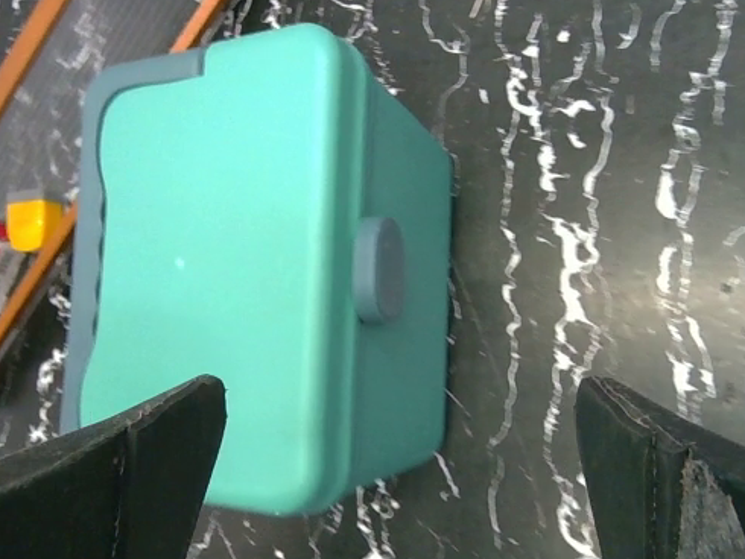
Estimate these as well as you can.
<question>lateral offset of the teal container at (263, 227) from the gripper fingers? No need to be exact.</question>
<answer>Left 0.06 meters</answer>
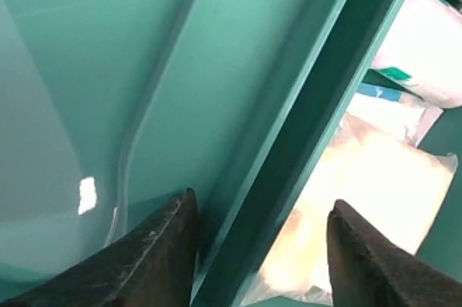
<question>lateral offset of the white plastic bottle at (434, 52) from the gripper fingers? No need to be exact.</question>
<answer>Right 0.07 meters</answer>
